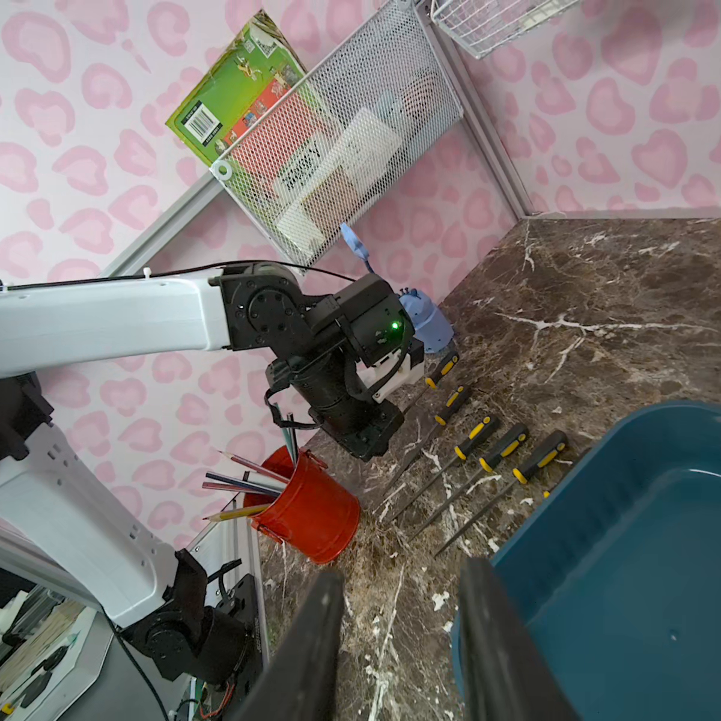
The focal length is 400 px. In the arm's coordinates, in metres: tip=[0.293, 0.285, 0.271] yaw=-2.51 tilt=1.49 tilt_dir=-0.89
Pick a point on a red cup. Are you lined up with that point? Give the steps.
Red cup: pixel (310, 519)
Where the gripper would land if lowered straight down: below the image
Gap right in the image ~ -0.258 m
Gap up in the image ~ 0.259 m
Image right, in the arm's axes = (cos(yaw), sin(yaw)) = (cos(-2.51), sin(-2.51)) = (-0.807, -0.590)
Image up, in the arm's axes = (-sin(yaw), cos(yaw)) = (0.590, -0.807)
Move = gap right * image right + gap up * image up = -0.258 * (-0.807, -0.590) + 0.259 * (0.590, -0.807) = (0.361, -0.057) m
New position = tip + move = (0.293, 0.285) + (0.361, -0.057) = (0.654, 0.228) m
Length of the move = sqrt(0.361**2 + (-0.057)**2) = 0.365 m
Lined up (within 0.02 m)? 0.365 >= 0.02, so no
